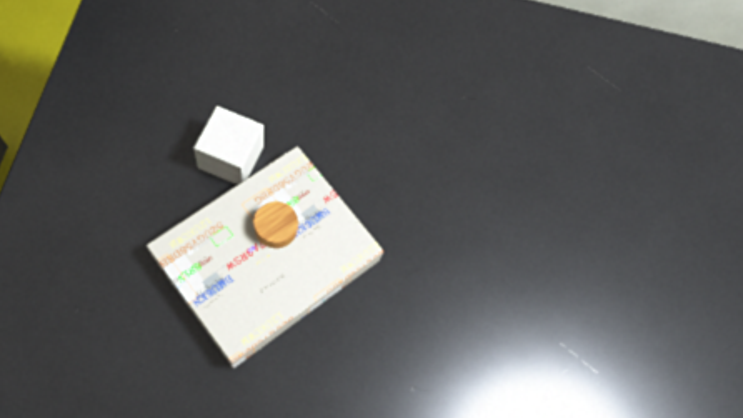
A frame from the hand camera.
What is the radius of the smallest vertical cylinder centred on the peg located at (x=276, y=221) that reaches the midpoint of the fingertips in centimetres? 15.4
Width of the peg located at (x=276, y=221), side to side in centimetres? 2.9
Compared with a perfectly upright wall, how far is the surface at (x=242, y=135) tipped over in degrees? 90
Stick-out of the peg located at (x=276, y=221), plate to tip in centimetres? 1.3
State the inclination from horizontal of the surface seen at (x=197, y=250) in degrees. 0
